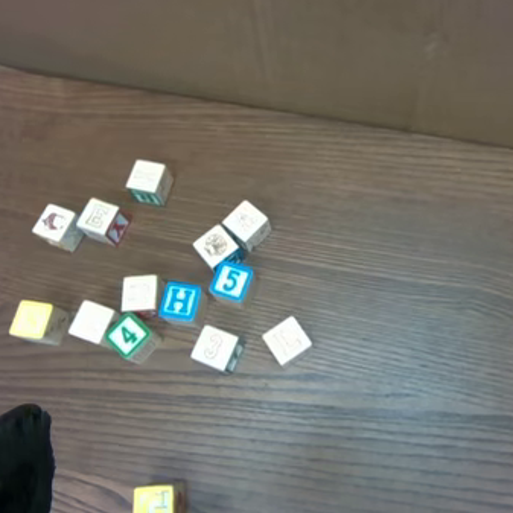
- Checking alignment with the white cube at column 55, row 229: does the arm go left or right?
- Left.
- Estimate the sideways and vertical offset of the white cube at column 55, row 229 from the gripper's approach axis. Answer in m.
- 0.234 m to the left, 0.097 m down.
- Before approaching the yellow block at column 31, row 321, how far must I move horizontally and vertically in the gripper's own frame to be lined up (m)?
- 0.238 m to the left, 0.156 m down.
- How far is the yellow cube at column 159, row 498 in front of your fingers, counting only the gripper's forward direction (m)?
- 0.181 m.
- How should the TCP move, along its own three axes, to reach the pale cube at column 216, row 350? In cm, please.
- 7.6 cm to the left, 16.8 cm down, 25.9 cm forward.
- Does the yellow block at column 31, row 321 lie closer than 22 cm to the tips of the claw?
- No.
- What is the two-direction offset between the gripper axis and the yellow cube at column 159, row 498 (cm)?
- 11.1 cm to the left, 24.4 cm down.
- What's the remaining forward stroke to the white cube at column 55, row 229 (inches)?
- 13.6 in.
